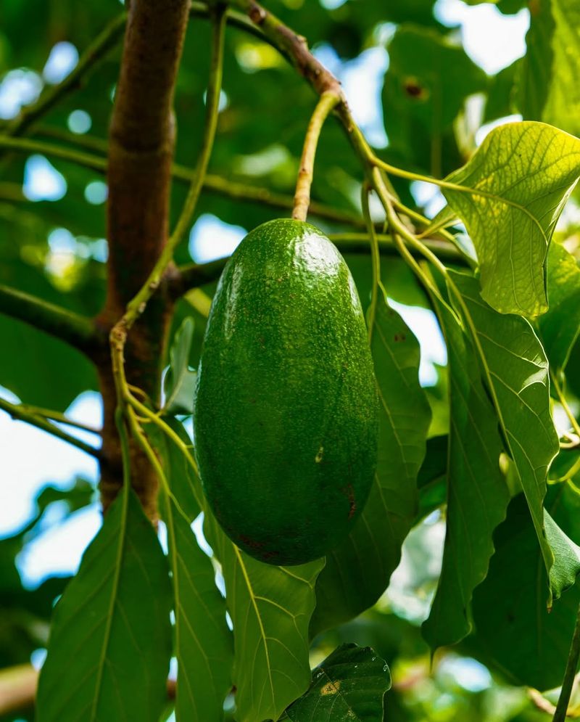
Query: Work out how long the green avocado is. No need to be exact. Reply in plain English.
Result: Taking its longest dimension, the green avocado measures about 0.13 metres.
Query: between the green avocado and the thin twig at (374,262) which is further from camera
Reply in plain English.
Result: In terms of distance to the camera, between the green avocado and the thin twig at (374,262) the larger belongs to the thin twig.
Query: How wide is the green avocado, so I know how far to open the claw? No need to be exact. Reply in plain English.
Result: The breadth of the green avocado is about 0.07 metres.
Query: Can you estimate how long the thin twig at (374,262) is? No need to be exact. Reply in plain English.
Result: The actual length of the thin twig at (374,262) is close to 0.07 metres.
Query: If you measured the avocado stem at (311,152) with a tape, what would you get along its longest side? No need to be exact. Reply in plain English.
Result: In the real world, the longest dimension of the avocado stem at (311,152) is about 0.05 metres.
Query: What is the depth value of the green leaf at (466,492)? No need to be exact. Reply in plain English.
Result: The camera is separated from the green leaf at (466,492) by 0.59 metres.
